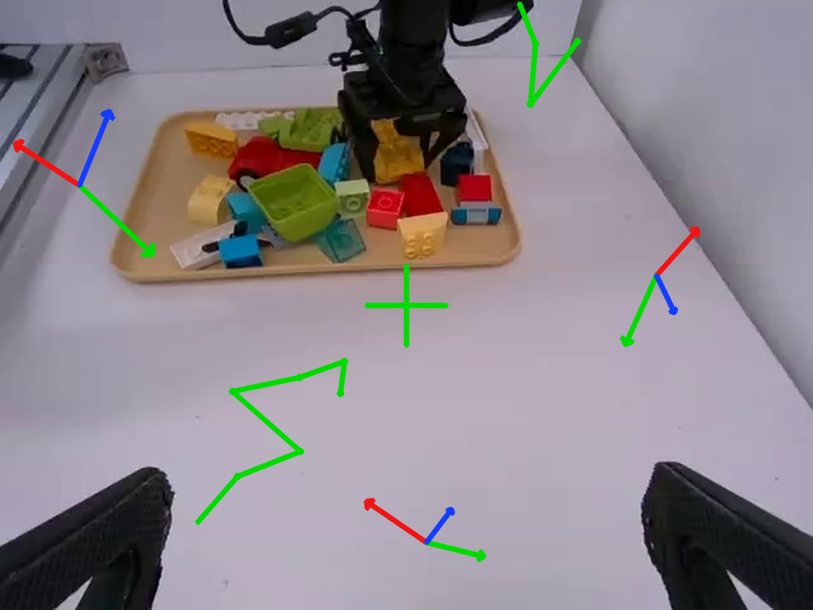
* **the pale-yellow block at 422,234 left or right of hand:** right
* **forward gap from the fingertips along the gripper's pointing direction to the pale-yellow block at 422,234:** 365 mm
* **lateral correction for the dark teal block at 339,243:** left
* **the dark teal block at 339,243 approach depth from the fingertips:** 374 mm
